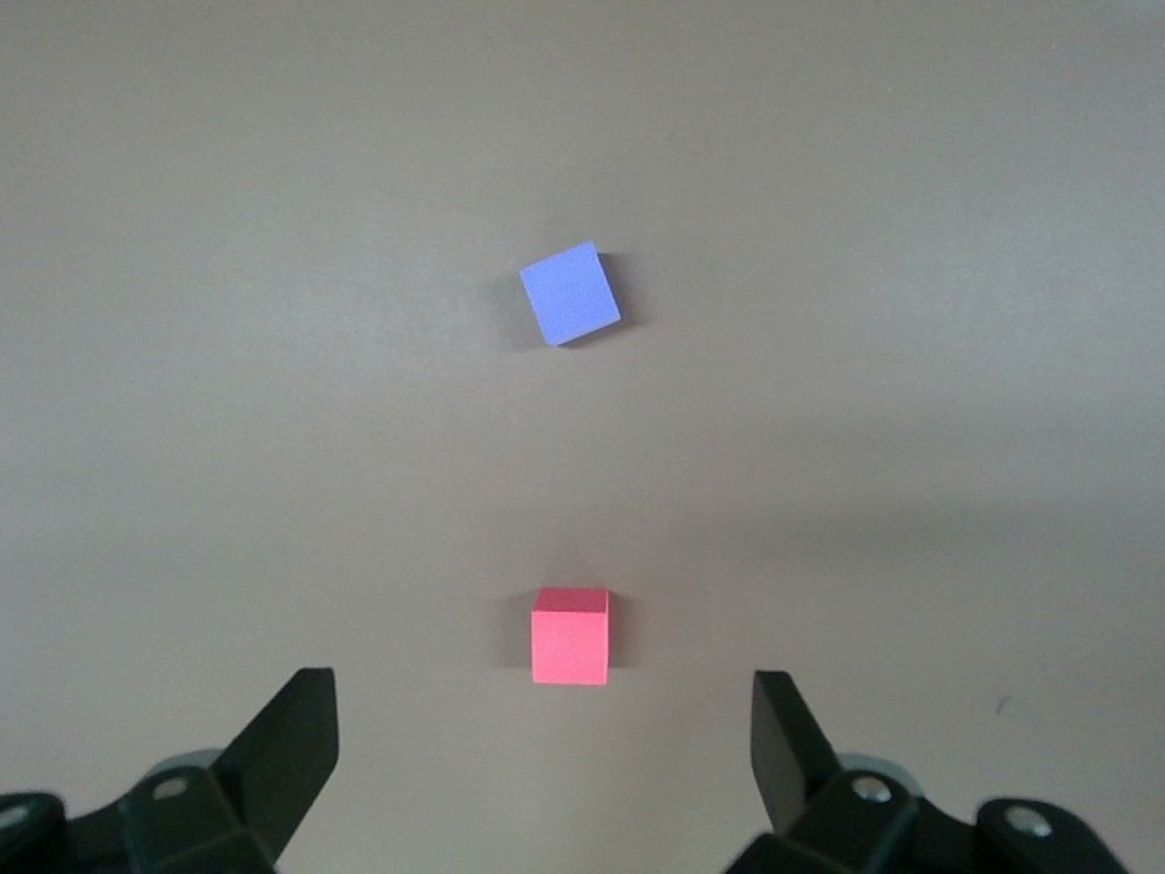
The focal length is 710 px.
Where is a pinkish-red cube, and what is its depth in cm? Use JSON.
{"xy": [570, 636], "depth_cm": 57.3}
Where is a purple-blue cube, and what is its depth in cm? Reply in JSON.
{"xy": [570, 294], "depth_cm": 53.6}
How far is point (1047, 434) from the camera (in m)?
0.587
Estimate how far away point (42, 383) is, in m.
0.627
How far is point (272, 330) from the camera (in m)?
0.610
